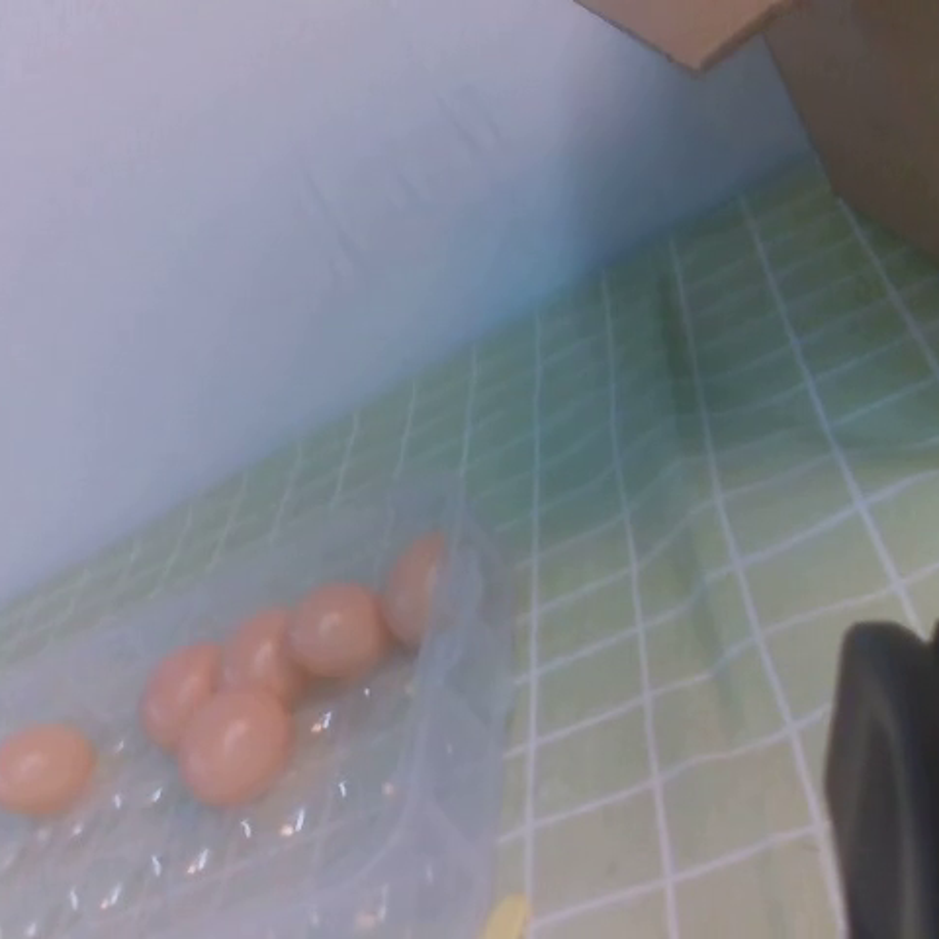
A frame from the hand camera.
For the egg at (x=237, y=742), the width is 4.9 centimeters.
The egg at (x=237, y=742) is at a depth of 47.6 centimeters.
